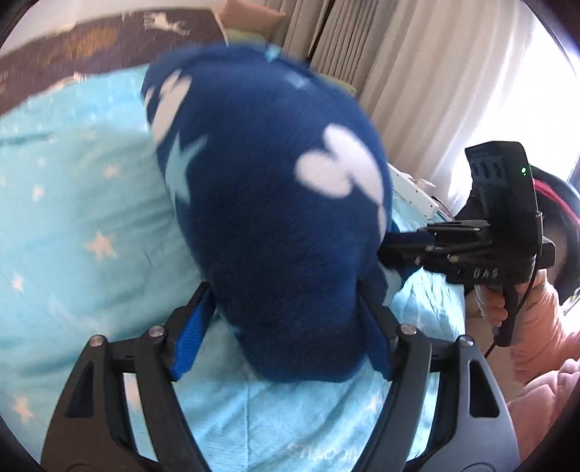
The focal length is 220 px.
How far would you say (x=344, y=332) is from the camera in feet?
0.299

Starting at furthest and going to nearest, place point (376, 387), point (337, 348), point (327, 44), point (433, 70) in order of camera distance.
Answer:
point (327, 44)
point (433, 70)
point (376, 387)
point (337, 348)

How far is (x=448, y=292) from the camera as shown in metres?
0.224

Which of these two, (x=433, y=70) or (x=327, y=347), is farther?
(x=433, y=70)

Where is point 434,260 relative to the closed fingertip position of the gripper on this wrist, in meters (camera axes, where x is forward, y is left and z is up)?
(0.004, -0.112, 0.012)

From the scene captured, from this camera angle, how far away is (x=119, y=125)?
0.298 meters

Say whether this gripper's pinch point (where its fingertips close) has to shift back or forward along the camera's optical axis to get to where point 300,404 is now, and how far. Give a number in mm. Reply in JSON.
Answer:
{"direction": "back", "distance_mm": 25}

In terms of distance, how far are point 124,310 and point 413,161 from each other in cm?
120.9

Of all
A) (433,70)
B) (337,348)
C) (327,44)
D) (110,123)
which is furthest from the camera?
(327,44)

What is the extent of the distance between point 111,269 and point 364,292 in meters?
0.167

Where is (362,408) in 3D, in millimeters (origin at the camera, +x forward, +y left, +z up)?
(109, -56, -122)

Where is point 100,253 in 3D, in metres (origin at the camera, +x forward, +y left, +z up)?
(0.133, 0.143, -0.018)

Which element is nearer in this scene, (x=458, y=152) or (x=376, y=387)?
(x=376, y=387)

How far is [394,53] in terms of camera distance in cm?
71.7

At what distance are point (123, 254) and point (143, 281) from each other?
3.2 cm

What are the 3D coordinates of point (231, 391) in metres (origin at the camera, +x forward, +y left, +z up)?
(0.100, 0.028, -0.091)

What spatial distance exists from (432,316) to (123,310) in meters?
0.280

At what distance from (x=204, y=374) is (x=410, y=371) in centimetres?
10.5

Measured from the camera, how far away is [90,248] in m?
0.133

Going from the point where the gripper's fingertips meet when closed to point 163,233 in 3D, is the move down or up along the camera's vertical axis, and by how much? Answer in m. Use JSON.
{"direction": "up", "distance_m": 0.032}

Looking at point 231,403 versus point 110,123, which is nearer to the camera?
point 231,403

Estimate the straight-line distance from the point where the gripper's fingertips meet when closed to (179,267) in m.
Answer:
0.076

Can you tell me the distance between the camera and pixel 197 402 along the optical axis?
8.7 cm

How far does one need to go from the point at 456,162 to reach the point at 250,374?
1178 mm

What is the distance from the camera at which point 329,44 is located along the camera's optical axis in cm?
87.0

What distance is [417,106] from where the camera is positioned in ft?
2.639

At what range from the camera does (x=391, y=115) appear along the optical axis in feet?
3.009
